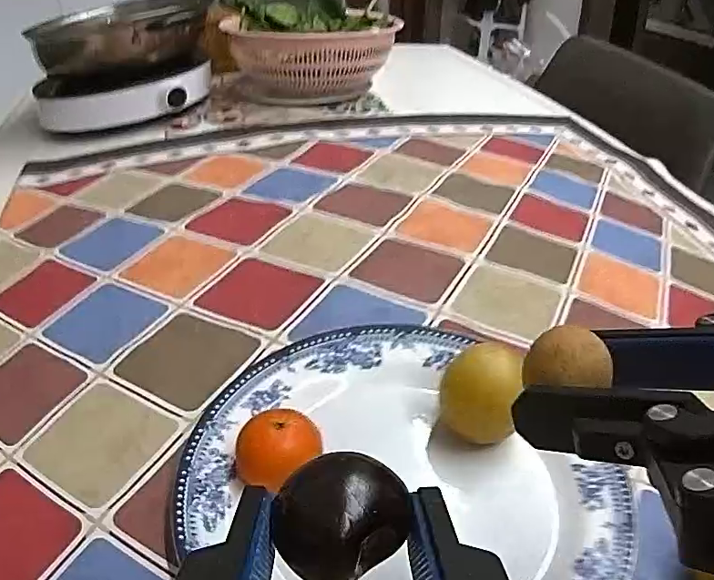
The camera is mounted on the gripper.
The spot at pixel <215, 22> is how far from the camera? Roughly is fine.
about 0.73 m
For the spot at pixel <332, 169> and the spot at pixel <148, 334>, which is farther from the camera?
the spot at pixel <332, 169>
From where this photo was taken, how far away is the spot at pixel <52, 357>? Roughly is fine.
about 0.32 m
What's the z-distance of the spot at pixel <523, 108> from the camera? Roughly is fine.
about 0.77 m
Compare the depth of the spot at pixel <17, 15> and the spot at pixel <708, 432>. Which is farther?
the spot at pixel <17, 15>
